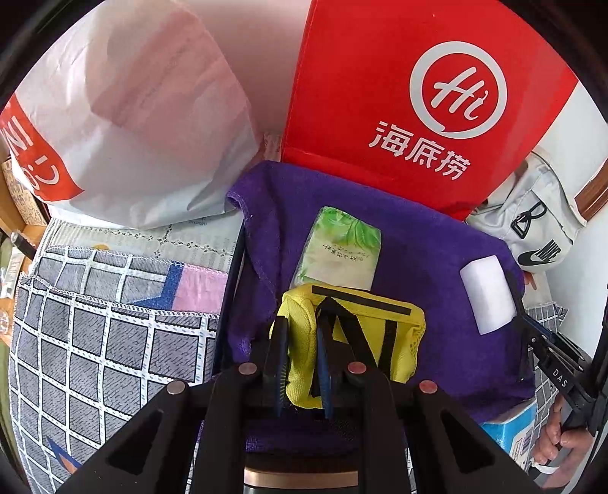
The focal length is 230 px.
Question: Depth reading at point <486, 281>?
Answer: Approximately 0.192 meters.

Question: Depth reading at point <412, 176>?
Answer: Approximately 0.184 meters.

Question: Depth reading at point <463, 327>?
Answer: Approximately 0.195 meters.

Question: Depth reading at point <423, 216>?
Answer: Approximately 0.207 meters.

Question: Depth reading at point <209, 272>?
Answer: Approximately 0.172 meters.

